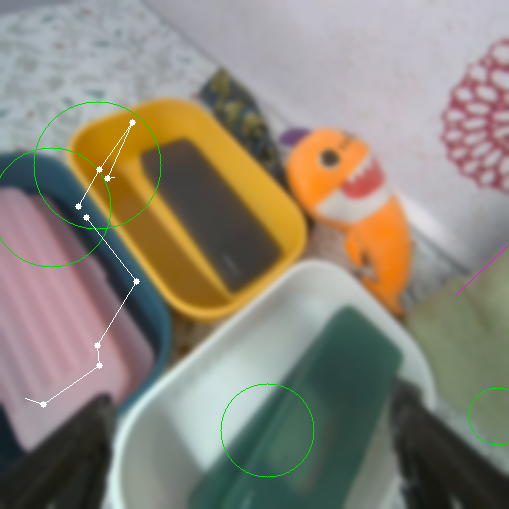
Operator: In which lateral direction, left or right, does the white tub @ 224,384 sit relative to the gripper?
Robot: left
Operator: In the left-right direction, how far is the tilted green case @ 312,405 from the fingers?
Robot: right: 4.8 centimetres
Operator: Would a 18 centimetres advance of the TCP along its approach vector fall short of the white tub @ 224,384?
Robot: nope
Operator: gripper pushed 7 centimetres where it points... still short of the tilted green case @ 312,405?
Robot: yep
